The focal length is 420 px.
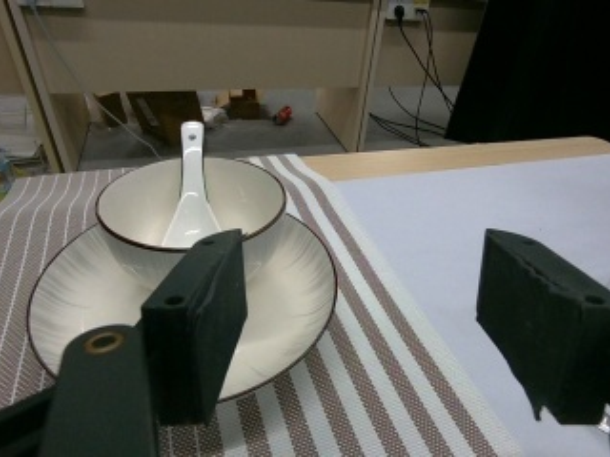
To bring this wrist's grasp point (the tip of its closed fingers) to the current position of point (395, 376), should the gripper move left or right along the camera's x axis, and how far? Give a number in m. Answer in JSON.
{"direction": "right", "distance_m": 0.040}

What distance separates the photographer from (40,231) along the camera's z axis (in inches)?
13.49

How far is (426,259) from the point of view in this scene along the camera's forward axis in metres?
0.339

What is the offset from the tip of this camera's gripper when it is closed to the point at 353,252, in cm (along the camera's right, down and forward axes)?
(2.5, 1.2, 22.9)

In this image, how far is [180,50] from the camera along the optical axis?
4.767 ft

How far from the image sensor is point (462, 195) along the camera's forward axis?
0.424 m

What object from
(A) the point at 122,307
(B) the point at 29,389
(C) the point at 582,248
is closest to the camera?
(B) the point at 29,389

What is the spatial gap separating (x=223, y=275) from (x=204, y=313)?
13mm

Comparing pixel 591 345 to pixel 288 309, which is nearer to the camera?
pixel 591 345

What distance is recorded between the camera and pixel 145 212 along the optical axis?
0.287 metres

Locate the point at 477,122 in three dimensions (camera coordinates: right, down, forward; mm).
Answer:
(709, -434, 1653)

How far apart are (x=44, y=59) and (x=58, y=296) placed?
4.654 feet

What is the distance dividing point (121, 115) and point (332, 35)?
42.92 inches

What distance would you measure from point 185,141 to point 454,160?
0.364 m

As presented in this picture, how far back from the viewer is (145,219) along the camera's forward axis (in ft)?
0.933

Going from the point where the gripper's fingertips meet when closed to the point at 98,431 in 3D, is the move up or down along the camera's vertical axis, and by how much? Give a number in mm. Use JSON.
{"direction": "down", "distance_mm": 16}

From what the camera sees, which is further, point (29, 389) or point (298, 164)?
point (298, 164)

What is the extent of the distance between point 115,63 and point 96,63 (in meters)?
0.058

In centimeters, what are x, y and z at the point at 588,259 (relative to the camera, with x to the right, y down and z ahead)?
(25.2, 2.8, 35.2)

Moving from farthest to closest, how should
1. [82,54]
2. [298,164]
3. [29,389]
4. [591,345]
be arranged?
1. [82,54]
2. [298,164]
3. [29,389]
4. [591,345]

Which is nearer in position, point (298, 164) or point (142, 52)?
point (298, 164)

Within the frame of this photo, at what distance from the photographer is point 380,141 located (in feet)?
6.786

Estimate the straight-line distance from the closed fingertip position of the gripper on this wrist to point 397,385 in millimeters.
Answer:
163

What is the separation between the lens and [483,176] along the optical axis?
1.505ft

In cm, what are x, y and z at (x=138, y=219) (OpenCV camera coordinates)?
(-11.0, -0.6, 28.1)

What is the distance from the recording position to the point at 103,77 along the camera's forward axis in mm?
1446

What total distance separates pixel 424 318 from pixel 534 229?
0.178 m
